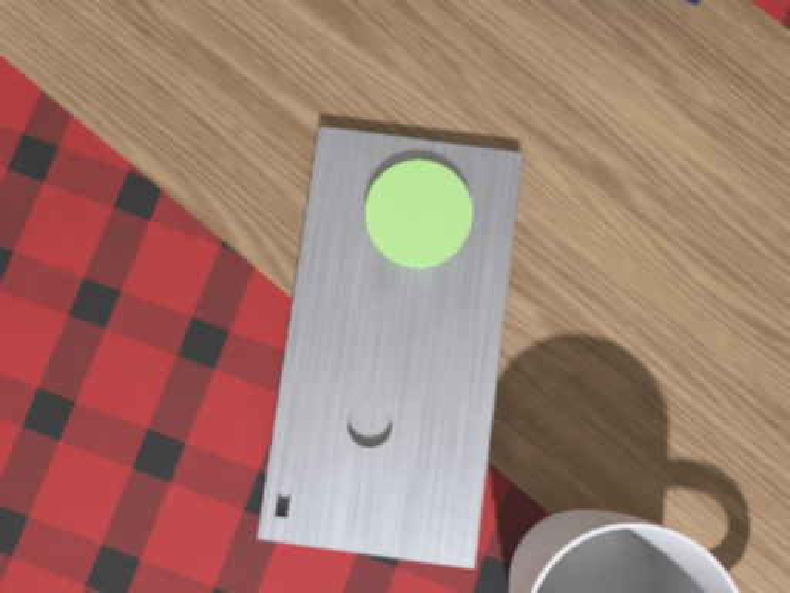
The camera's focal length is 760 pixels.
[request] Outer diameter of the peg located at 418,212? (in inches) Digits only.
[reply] 1.9
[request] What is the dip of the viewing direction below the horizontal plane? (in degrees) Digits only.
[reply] 83
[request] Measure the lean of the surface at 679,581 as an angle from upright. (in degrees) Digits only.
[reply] 7
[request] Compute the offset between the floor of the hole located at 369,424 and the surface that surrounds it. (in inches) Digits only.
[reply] 0.2
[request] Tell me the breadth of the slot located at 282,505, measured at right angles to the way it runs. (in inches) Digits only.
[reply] 0.2
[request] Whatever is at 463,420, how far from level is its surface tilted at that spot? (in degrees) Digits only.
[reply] 0
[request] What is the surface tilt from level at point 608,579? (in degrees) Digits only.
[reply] 0
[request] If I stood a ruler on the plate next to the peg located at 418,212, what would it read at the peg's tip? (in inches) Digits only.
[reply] 0.3
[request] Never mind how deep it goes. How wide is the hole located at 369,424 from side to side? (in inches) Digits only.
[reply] 0.8
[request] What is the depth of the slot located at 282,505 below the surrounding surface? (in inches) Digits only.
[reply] 0.4
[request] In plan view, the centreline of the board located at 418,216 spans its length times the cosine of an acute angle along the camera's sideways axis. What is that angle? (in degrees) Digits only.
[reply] 82
